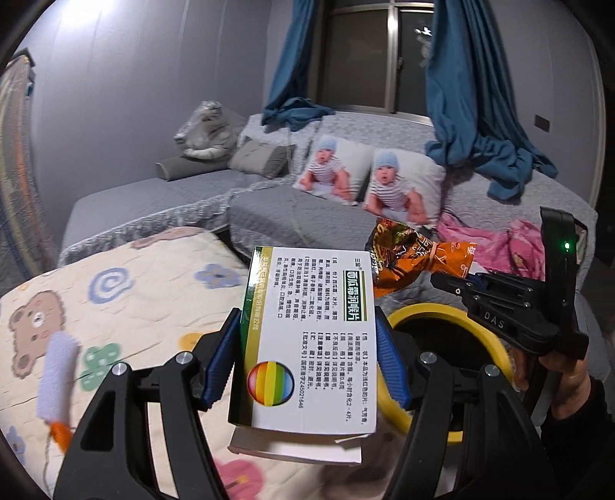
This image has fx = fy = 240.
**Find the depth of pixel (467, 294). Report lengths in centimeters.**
Approximately 17.3 centimeters.

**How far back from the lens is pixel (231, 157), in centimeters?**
Approximately 183.4 centimeters.

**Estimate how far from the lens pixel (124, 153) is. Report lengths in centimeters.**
Approximately 132.0 centimeters.

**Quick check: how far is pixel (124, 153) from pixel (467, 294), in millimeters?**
Approximately 2107 millimeters.

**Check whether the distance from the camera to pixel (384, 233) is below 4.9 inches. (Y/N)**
N.

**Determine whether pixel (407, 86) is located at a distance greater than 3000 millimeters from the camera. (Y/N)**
N.

